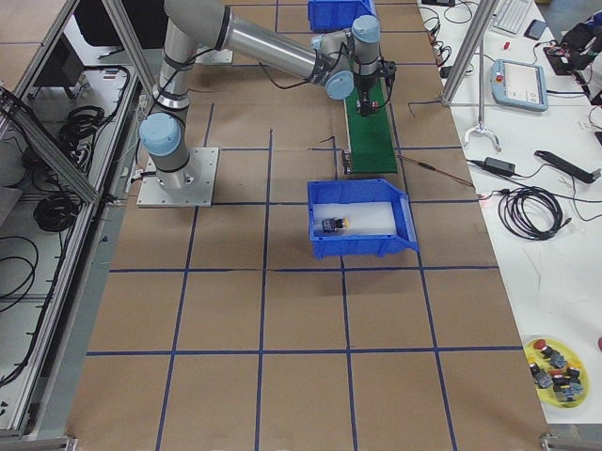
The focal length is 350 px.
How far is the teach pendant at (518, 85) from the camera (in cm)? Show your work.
True span: about 24.0 cm
Edges: (489, 82), (546, 88)
Span in the image = sqrt((546 - 489)^2 + (88 - 82)^2) = 57 px
Distance = focal length * true span / span in the image = 350 * 24.0 / 57 = 147.4 cm
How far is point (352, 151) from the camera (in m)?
1.200
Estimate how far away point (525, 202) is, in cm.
125.4
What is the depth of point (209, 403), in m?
0.887
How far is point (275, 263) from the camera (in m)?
1.072
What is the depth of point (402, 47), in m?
1.592
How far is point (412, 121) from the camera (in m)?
1.360
